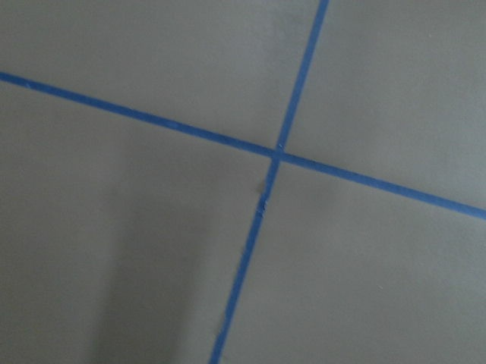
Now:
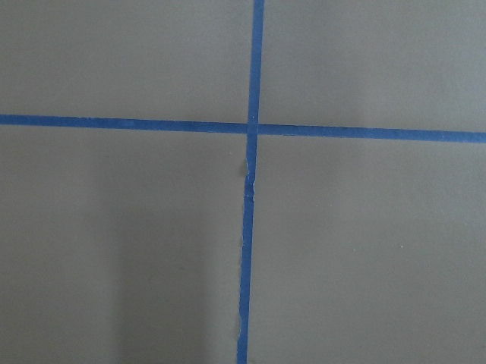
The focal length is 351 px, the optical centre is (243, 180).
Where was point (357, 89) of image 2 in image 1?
[373, 144]
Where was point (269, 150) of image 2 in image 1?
[287, 177]
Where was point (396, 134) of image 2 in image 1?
[398, 190]
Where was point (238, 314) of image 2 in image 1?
[225, 313]
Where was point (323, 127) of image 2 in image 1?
[337, 169]
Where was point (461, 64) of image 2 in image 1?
[465, 145]
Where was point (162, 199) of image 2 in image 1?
[185, 196]
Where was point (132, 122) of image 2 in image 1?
[176, 124]
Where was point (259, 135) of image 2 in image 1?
[281, 162]
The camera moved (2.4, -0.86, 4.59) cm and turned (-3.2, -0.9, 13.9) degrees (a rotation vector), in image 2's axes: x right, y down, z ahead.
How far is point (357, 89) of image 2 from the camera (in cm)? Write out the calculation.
In image 1: (373, 144)
Lens distortion: small
With the camera's turn undone = (373, 144) rotated by (3.2, 0.9, -13.9) degrees = (365, 93)
Shift in x = 365 − 357 = 8 px, too small to triangulate
Depth ≈ 34.1 cm
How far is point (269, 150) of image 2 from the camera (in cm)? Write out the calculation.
In image 1: (287, 177)
Lens distortion: small
With the camera's turn undone = (287, 177) rotated by (3.2, 0.9, -13.9) degrees = (288, 146)
Shift in x = 288 − 269 = 19 px
Pixels from centre = 288 − 243 = 45 px
Depth = (focal length × move right − pixels from centre × move ahead) / shift = (351 × 2.4 − 45 × 4.59) / 19 = (842.4 − 206.55) / 19 = 635.85 / 19 = 33.5 cm
